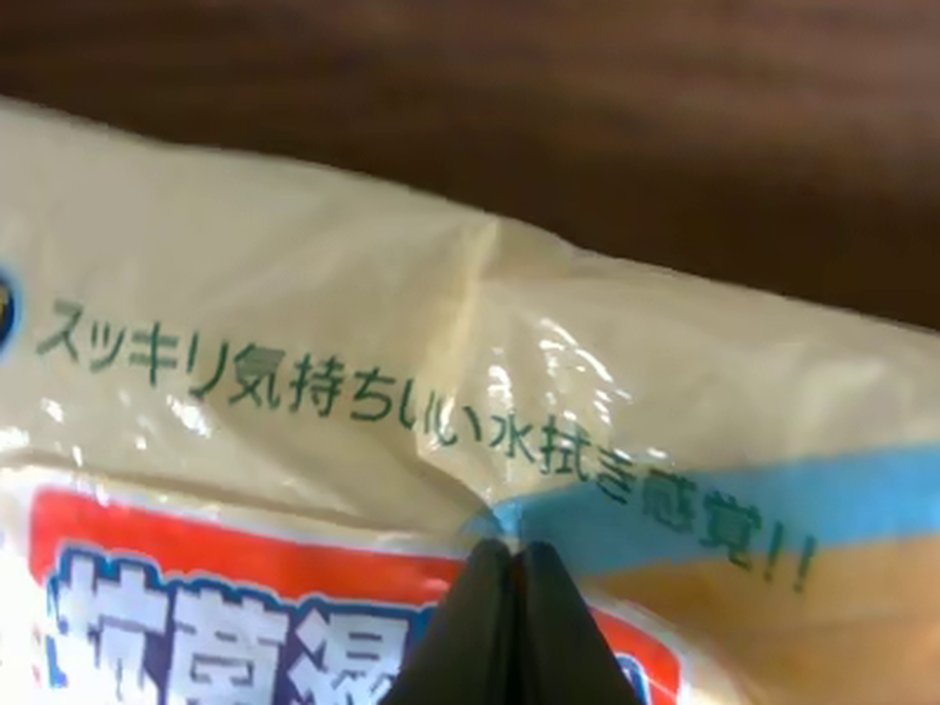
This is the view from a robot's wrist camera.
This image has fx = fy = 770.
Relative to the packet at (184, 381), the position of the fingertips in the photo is lower.
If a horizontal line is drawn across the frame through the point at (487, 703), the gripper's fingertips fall above it.
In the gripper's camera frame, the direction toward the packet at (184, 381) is up.
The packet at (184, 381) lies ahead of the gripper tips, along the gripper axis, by 11 millimeters.
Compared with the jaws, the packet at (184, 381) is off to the left.
